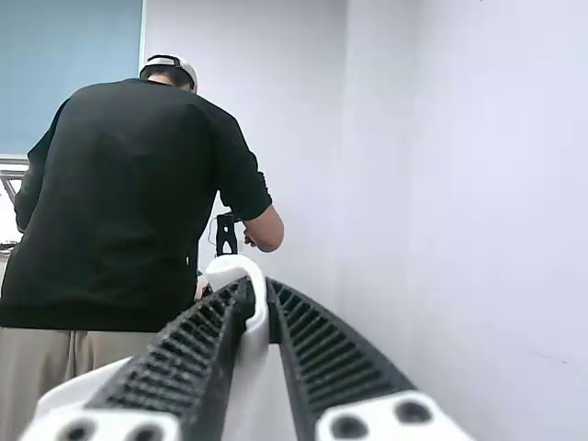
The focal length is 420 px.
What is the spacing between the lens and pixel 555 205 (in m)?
0.614

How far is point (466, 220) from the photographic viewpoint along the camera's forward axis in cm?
79.2

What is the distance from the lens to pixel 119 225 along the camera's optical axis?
0.673m

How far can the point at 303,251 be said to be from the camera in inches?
51.43

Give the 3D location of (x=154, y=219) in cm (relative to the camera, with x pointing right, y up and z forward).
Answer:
(-22.1, -0.7, 69.0)

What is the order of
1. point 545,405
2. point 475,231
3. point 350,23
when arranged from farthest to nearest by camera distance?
point 350,23
point 475,231
point 545,405

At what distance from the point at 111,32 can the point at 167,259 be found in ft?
3.563

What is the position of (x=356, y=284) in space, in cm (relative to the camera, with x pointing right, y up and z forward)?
(19.0, -19.3, 116.1)

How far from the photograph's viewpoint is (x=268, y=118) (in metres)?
1.343

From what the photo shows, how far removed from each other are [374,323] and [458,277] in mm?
341

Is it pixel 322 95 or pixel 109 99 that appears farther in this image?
pixel 322 95

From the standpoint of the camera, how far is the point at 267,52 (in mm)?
1352

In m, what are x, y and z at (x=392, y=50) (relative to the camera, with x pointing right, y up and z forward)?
(0.269, 0.424, 1.083)

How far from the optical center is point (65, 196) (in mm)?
673

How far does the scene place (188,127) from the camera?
710 mm

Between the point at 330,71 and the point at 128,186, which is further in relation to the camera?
the point at 330,71

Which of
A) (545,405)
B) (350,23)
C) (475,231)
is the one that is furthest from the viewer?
(350,23)

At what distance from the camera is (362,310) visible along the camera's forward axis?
113.1cm

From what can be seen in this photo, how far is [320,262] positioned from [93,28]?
3.641ft

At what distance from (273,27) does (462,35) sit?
27.32 inches

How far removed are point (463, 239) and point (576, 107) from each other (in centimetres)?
29.4

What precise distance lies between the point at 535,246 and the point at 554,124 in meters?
0.185
